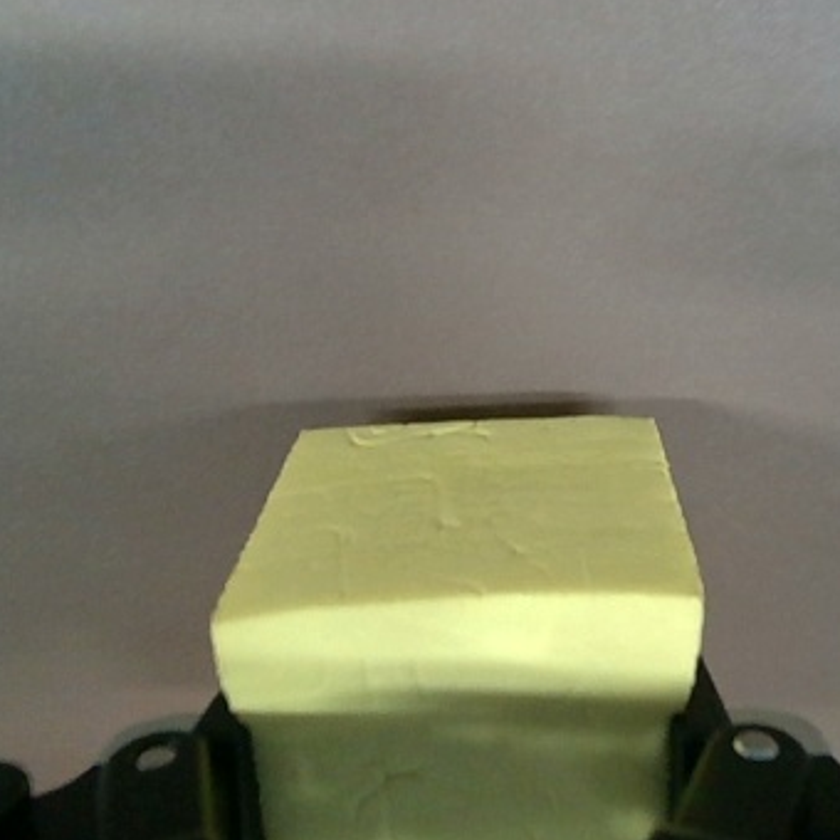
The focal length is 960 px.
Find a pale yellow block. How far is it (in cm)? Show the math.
Pixel: (455, 623)
Opposite edges: (216, 653), (697, 653)
Apparent size = 697 - 216 = 481 px
Real size ≈ 6.0 cm
Distance from the camera = focal length * real size / apparent size = 960 * 6.0 / 481 = 12.0 cm
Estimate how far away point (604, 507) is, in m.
0.13
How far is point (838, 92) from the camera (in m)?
0.18
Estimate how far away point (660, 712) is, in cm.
12.1
